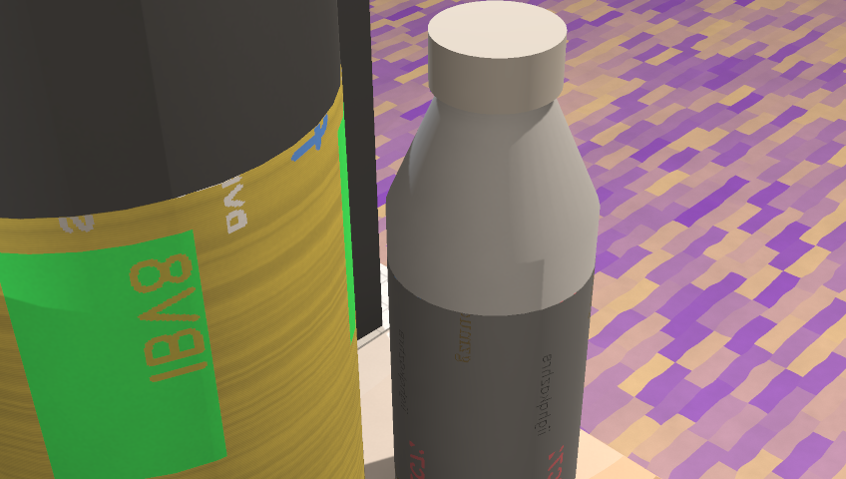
**Report the depth value at point (366, 450). No need to be exact. Answer in a sentence.**
In this image, the depth of point (366, 450) is roughly 0.34 m.

**What is the distance between the bottle seen at (491, 256) and point (366, 450), measured point to point? No need to be exact. Answer in a sentence.**
A straight line from the bottle seen at (491, 256) to point (366, 450) would be 0.12 m long.

**the depth at point (377, 403)? No need to be exact. Tell me briefly.**
Along the camera's viewing axis, point (377, 403) is 0.36 m out.

**What depth would a depth sensor at the camera report for the bottle seen at (491, 256)? No need to be exact. Answer in a sentence.**
The camera is separated from the bottle seen at (491, 256) by 0.25 m.

**Relative to point (42, 443), how far back does point (709, 199) sit? No need to be exact. Answer in a sentence.**
The depth offset of point (709, 199) relative to point (42, 443) is 1.39 m.

**Can you tell how far point (776, 223) is from the camera? No need to be exact. Tell me briefly.**
The camera is separated from point (776, 223) by 1.53 m.

